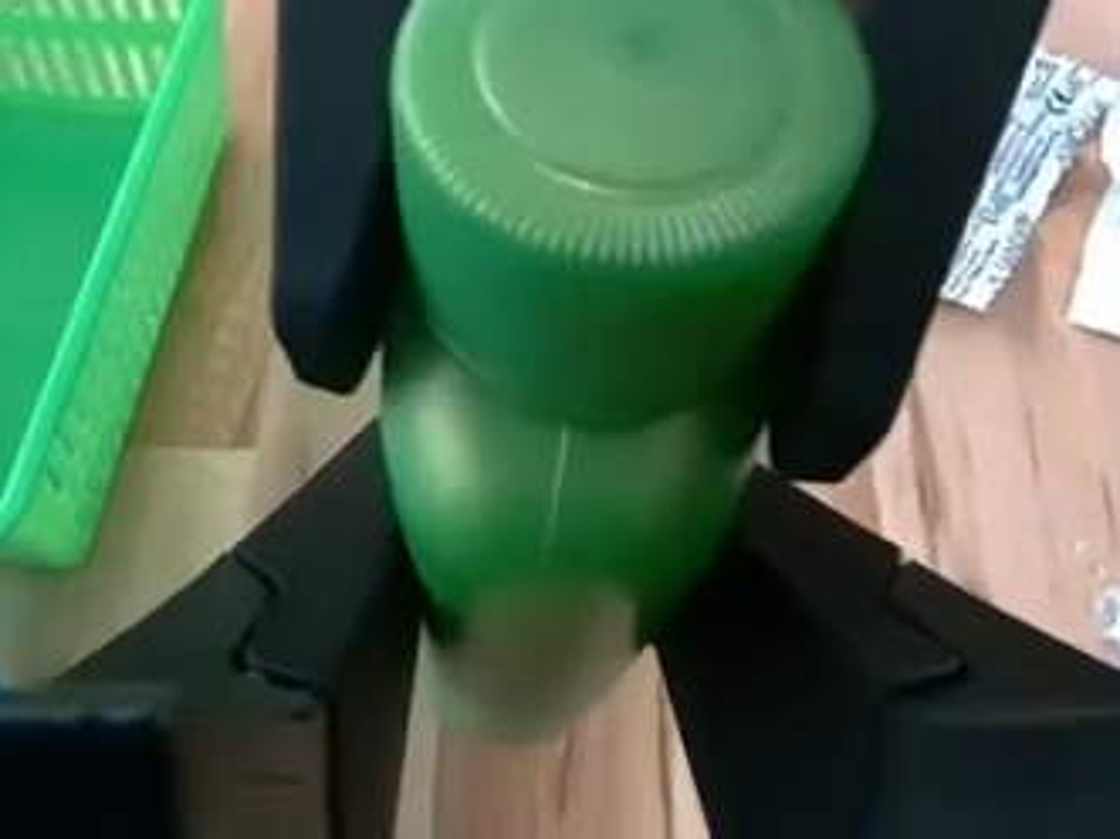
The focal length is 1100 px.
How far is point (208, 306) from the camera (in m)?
0.27
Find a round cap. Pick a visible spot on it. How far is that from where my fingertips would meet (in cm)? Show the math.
Where the fingertips would meet: pixel (536, 488), depth ≈ 11.0 cm
Round cap: pixel (634, 76), depth ≈ 4.8 cm
Ahead = object depth - fingertip depth = 4.8 - 11.0 = -6.2 cm
Right of the fingertips ≈ -0.1 cm
Down from the fingertips ≈ -2.9 cm
Total distance = √(ahead² + right² + down²) = √((-6.2)² + (-0.1)² + (-2.9)²) = 6.8 cm
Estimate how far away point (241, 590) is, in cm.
7.0
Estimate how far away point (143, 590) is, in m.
0.23
